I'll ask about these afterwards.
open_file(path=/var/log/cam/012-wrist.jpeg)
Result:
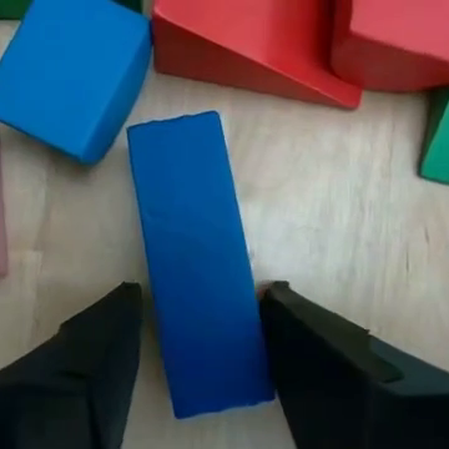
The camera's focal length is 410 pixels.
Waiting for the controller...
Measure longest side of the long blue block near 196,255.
~70 mm.
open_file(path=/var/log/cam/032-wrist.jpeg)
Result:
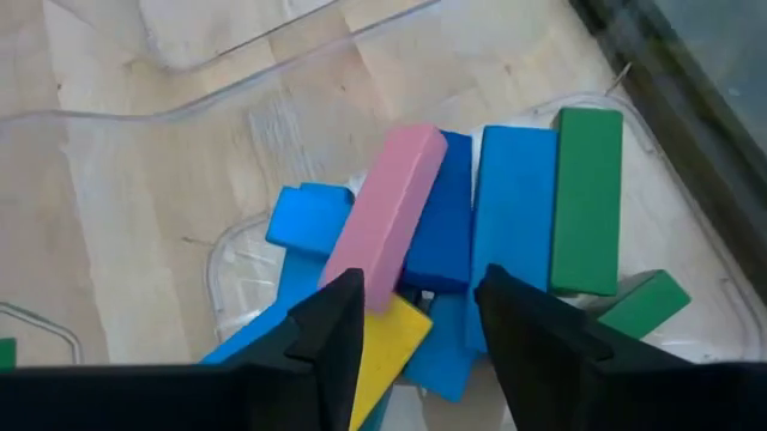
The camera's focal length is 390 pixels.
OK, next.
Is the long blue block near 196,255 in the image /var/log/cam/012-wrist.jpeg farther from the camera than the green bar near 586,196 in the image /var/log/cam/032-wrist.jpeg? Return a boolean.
False
